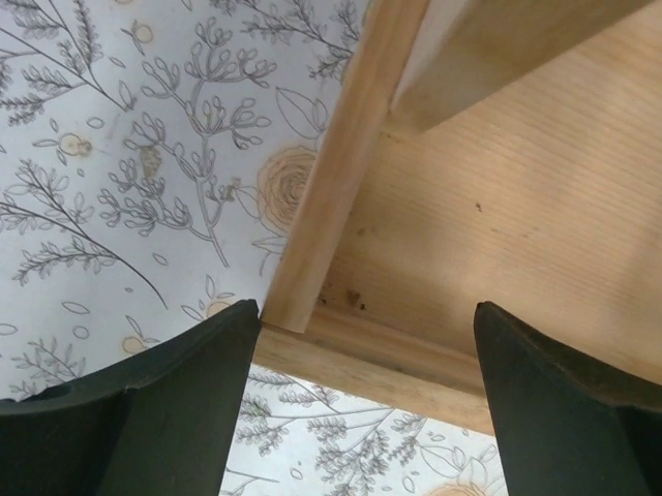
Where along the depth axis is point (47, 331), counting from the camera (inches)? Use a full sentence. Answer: The range from the camera to point (47, 331) is 8.1 in.
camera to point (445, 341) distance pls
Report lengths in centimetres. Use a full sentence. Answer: Point (445, 341) lies at roughly 19.6 cm from the camera.
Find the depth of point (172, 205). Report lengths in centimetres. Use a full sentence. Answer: In this image, the depth of point (172, 205) is roughly 19.9 cm.
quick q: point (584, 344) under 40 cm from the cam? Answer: yes
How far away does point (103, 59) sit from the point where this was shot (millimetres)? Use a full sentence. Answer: Relative to the camera, point (103, 59) sits at a depth of 191 mm.
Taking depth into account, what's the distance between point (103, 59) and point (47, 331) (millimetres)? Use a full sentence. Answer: Taking depth into account, point (103, 59) and point (47, 331) are 119 mm apart.
